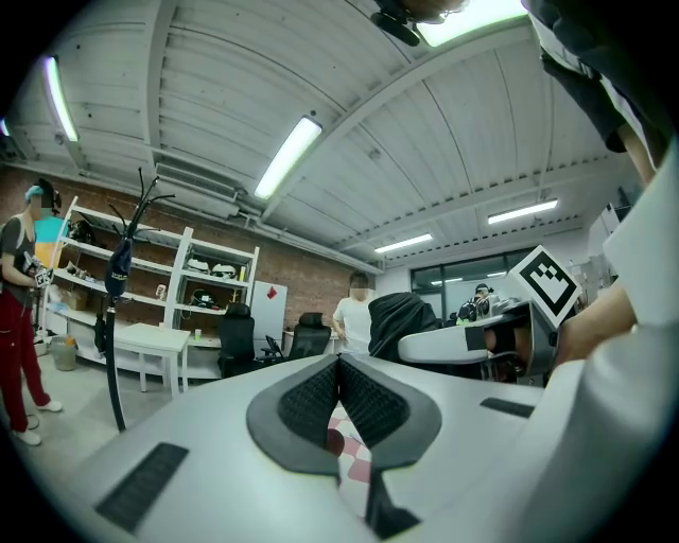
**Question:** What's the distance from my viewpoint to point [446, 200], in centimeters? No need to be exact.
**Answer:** 223cm.

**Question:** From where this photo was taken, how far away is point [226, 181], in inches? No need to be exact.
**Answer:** 73in.

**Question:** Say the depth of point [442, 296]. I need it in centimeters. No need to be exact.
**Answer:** 405cm.

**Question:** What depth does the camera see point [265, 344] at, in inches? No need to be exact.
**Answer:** 86in.

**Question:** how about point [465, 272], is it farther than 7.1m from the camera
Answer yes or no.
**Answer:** No.

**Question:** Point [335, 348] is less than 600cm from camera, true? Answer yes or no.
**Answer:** Yes.

